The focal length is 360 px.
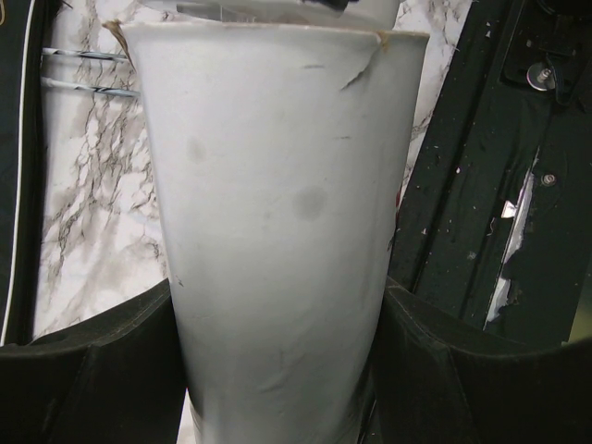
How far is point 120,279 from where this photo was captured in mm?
352

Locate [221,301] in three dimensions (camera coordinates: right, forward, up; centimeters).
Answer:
(-1.7, 7.8, -1.6)

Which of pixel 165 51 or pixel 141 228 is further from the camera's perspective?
pixel 141 228

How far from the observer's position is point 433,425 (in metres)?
0.070

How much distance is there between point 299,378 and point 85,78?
44.8 cm

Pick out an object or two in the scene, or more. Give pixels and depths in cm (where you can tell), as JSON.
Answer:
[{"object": "clear cap", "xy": [278, 12]}, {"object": "white tube", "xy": [278, 232], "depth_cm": 7.0}, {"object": "scuffed black rail", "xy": [481, 185], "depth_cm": 32.5}, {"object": "black cover", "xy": [14, 185], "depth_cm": 36.1}, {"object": "marble tabletop", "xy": [103, 232], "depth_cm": 36.4}]

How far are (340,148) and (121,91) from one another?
402 mm

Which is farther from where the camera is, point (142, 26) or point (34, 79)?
point (34, 79)

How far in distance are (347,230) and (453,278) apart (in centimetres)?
27.3

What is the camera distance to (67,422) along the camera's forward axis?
6.3cm

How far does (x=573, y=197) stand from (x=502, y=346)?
31.5cm

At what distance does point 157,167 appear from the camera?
0.077 meters

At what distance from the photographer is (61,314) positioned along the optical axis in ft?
1.156

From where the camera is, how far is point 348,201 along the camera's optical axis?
0.071 m

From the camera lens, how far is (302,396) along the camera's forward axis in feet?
0.296

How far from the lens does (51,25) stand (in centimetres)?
42.4

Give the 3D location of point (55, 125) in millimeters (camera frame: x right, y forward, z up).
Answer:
(-270, 397, 112)

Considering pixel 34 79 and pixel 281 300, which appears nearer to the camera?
pixel 281 300
